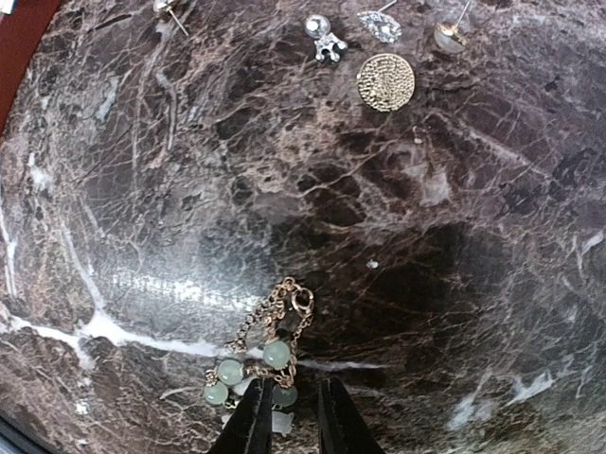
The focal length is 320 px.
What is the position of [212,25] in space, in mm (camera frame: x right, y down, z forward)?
(-25, -62, 84)

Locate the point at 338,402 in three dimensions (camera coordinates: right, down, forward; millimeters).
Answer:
(12, 46, 76)

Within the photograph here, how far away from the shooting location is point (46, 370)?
120mm

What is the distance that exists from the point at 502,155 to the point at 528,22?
4.7cm

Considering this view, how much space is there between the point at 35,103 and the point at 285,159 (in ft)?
0.37

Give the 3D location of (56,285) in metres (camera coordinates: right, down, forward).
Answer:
(-0.099, 0.024, 0.109)

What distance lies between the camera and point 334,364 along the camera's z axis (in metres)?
0.09

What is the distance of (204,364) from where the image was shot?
10.1cm

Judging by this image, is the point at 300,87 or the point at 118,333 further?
the point at 118,333

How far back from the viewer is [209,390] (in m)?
0.10

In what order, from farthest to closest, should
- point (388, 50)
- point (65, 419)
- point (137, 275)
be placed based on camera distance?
point (65, 419), point (137, 275), point (388, 50)

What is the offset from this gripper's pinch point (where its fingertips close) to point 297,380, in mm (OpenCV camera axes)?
(1, -3, 3)

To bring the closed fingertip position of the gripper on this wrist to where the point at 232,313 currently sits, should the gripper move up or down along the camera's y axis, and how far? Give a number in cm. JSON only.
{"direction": "up", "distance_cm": 2.6}

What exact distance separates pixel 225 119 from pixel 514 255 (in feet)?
0.31

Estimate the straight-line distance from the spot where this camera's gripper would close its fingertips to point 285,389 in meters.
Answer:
0.003

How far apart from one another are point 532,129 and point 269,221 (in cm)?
8.3

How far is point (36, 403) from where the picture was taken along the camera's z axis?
0.13 m

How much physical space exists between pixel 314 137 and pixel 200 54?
0.145ft

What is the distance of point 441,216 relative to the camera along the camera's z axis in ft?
0.27

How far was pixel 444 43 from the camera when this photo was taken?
74 mm

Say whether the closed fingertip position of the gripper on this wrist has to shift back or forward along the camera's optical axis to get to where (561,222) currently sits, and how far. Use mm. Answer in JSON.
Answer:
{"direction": "back", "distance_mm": 18}

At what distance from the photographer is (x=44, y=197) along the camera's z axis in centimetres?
10.3

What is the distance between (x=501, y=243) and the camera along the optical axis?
80 millimetres

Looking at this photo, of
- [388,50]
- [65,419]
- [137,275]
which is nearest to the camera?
[388,50]

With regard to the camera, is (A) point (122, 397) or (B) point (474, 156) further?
(A) point (122, 397)

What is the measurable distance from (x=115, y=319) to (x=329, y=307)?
0.258 feet
